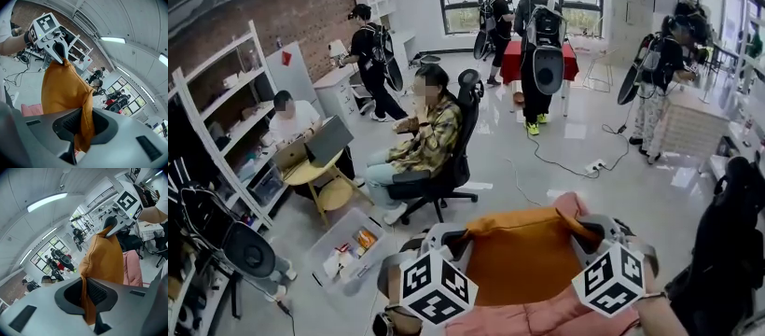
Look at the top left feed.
Operator: Find the distance between the spot at pixel x=123, y=64 and the camera. Use a full sentence.
Robot: In this image, the depth of the spot at pixel x=123, y=64 is roughly 275 centimetres.
Operator: I'm trying to figure out if the spot at pixel x=97, y=81 or the spot at pixel x=87, y=60 is closer to the camera. Which? Use a full sentence.
Robot: Between the spot at pixel x=97, y=81 and the spot at pixel x=87, y=60, the one more in the foreground is the spot at pixel x=97, y=81.
Operator: Which one is less deep in the scene, the spot at pixel x=116, y=95 or the spot at pixel x=96, y=40? Use a full sentence.
Robot: When the spot at pixel x=116, y=95 and the spot at pixel x=96, y=40 are compared by distance to the camera, the closer is the spot at pixel x=96, y=40.
Operator: Work out whether the spot at pixel x=98, y=59 or the spot at pixel x=97, y=50 is the more distant one. Use a full sentence.
Robot: Of the spot at pixel x=98, y=59 and the spot at pixel x=97, y=50, the more remote from the camera is the spot at pixel x=98, y=59.
